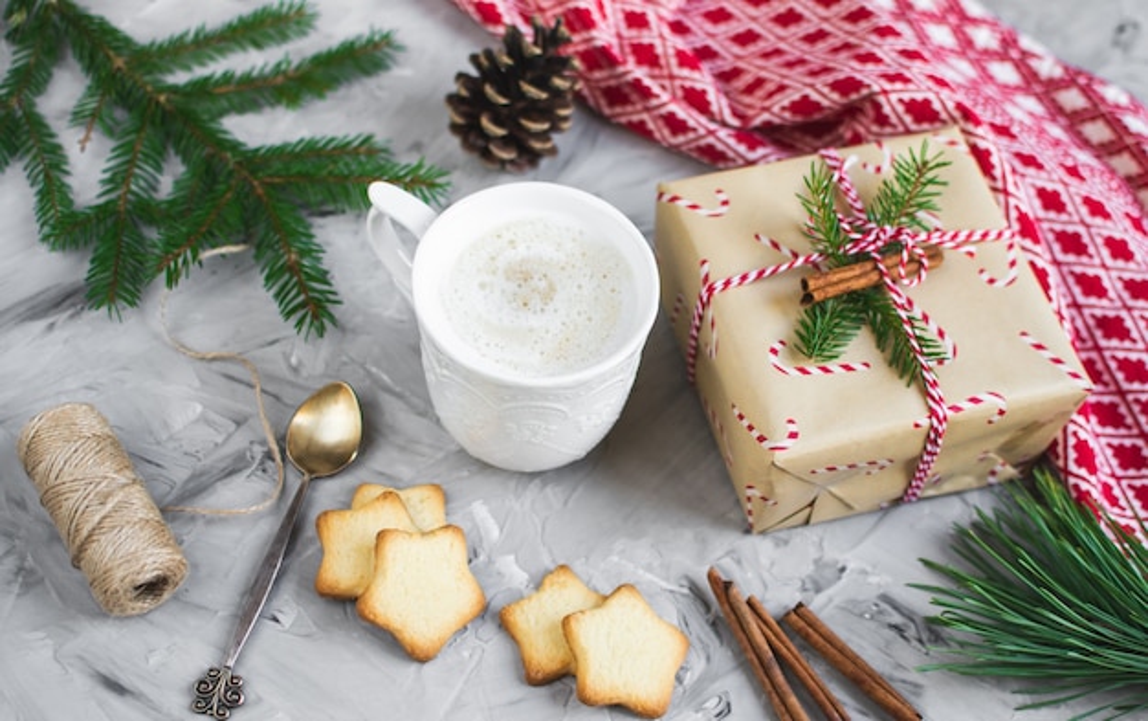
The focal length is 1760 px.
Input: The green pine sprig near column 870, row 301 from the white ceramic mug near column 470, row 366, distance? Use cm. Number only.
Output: 14.8
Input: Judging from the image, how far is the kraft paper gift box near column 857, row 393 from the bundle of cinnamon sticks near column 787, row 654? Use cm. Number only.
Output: 9.4
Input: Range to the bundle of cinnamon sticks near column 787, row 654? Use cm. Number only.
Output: 61.8
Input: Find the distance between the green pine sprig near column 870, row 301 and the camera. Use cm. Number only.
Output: 62.5
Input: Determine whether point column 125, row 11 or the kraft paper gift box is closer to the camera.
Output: kraft paper gift box
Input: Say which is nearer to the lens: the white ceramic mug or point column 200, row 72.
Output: white ceramic mug
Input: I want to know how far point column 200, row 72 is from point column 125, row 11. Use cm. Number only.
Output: 4.4
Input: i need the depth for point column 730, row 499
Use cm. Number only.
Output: 65.5
